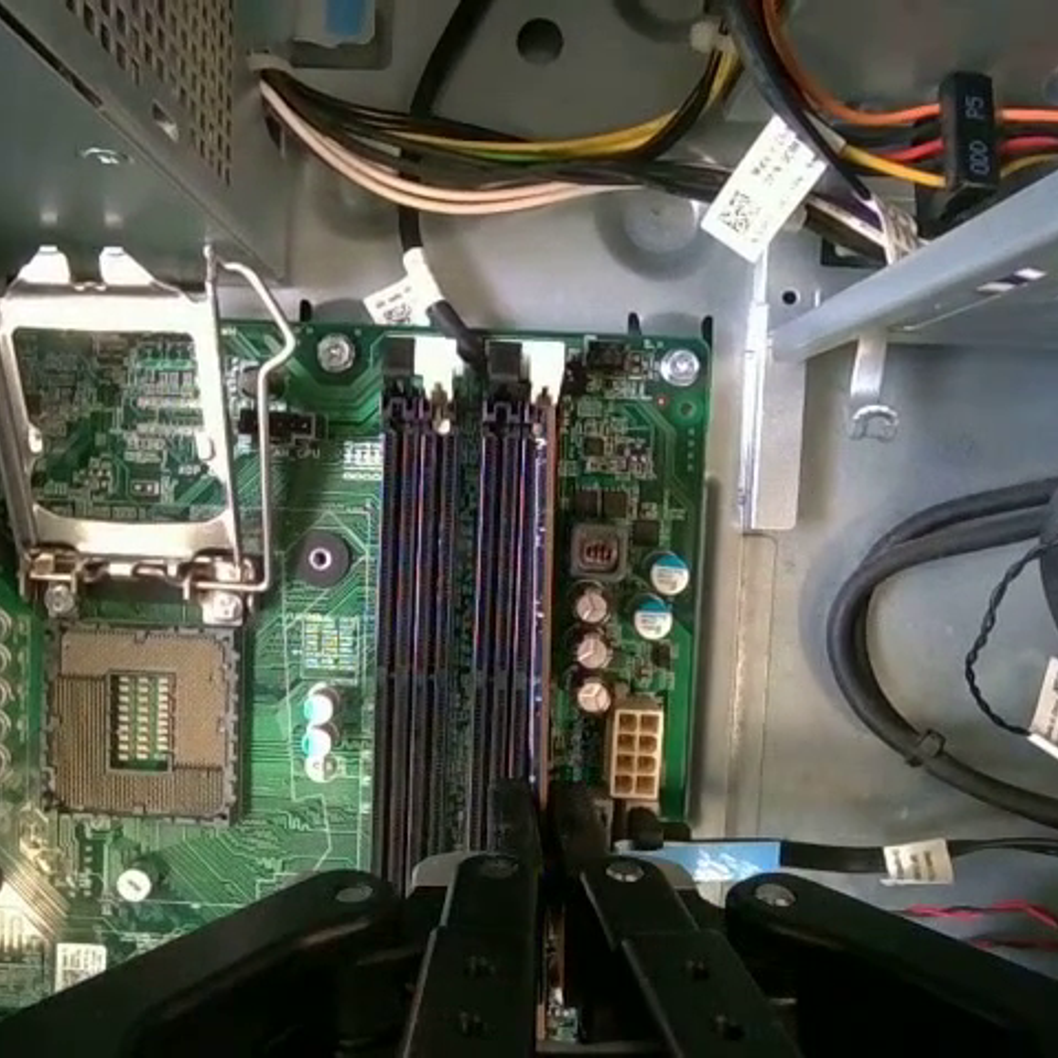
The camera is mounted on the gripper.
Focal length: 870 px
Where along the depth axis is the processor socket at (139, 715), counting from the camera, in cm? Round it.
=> I'd estimate 19 centimeters.
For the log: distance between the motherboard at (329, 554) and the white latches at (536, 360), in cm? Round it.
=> The distance is about 6 centimeters.
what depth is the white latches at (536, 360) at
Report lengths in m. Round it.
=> That's 0.17 meters.
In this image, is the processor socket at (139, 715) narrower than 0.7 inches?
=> No.
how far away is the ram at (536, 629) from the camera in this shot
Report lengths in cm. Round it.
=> Somewhere near 17 centimeters.
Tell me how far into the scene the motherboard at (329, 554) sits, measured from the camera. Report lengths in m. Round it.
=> 0.19 meters, roughly.
